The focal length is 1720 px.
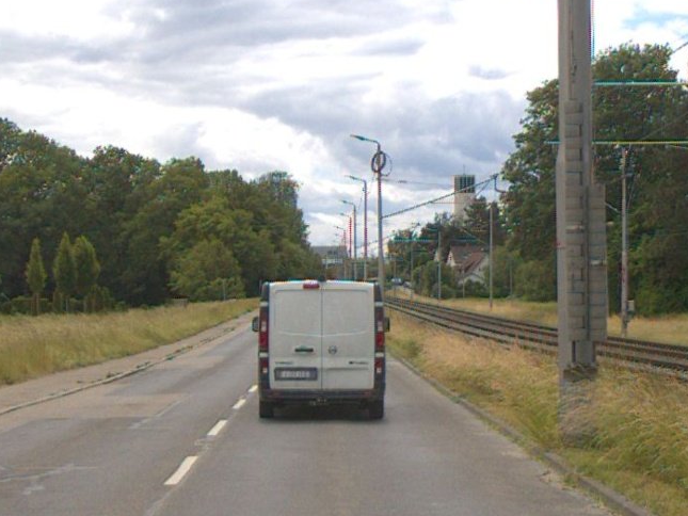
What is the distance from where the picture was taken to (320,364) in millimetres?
23901

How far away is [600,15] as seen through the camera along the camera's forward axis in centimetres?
1841

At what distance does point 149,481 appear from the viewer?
16342 mm

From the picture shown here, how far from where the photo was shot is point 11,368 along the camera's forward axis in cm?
3918

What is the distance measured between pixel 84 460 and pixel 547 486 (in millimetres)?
5782

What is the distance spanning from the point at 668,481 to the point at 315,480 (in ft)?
12.3

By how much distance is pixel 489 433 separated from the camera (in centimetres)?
2300

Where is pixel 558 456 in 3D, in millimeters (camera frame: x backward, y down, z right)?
(-18224, 2014, 2282)

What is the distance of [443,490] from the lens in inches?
621

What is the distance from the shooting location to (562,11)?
18.8 meters

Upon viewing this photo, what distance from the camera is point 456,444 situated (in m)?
21.1

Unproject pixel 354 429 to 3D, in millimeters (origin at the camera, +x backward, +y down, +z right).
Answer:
(-23616, 2248, 145)

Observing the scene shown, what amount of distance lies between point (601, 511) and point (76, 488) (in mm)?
5156

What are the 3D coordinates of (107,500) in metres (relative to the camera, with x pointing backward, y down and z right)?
(-15.07, 2.03, -2.07)

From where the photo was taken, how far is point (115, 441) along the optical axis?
21853mm
